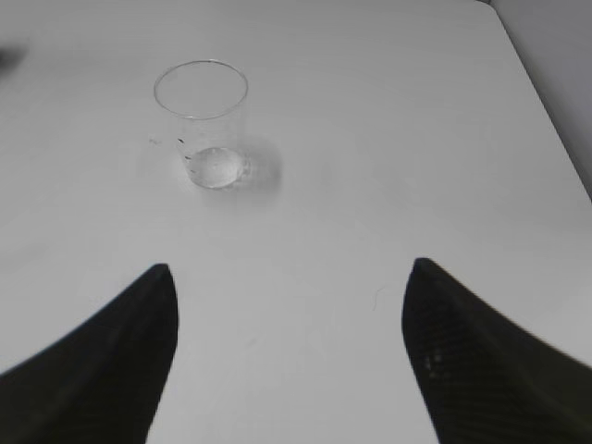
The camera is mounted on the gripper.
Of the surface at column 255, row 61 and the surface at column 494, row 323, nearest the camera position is the surface at column 494, row 323.
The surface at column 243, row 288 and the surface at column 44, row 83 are 32.8 centimeters apart.
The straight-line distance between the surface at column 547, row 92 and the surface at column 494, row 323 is 51.3 centimeters.
